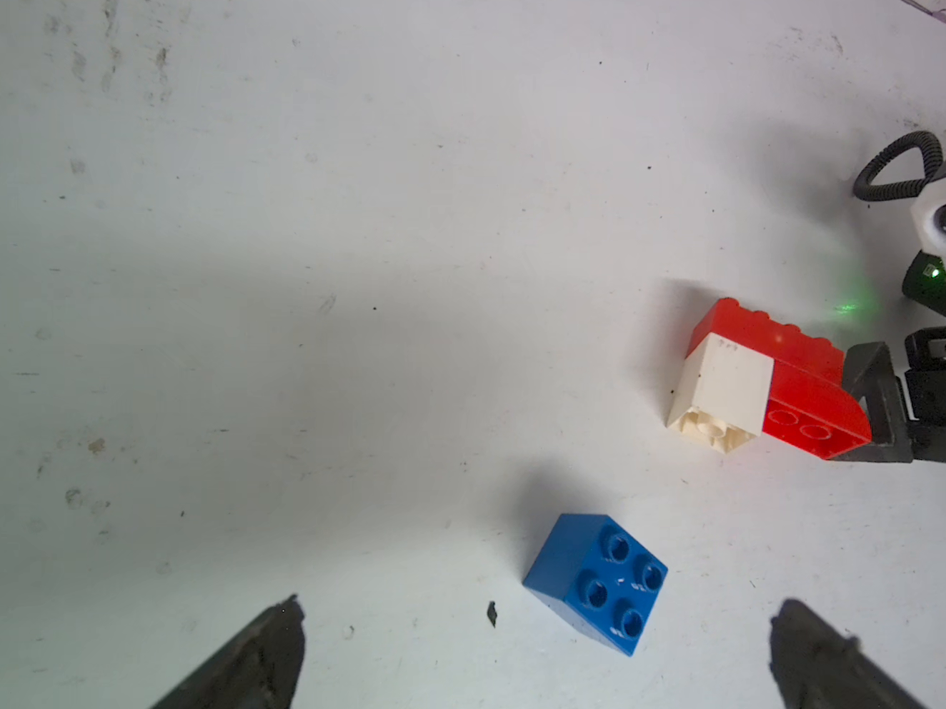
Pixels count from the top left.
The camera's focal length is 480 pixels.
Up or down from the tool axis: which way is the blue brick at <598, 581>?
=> Shift down.
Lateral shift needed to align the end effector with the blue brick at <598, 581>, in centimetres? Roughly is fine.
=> It's 2 centimetres right.
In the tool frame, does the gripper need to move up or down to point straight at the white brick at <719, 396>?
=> Move the gripper down.
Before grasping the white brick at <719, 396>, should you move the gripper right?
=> Yes.
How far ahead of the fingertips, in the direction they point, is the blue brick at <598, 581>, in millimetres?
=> Something like 51 millimetres.
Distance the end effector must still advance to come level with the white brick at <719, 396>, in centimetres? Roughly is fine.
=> About 13 centimetres along the axis.
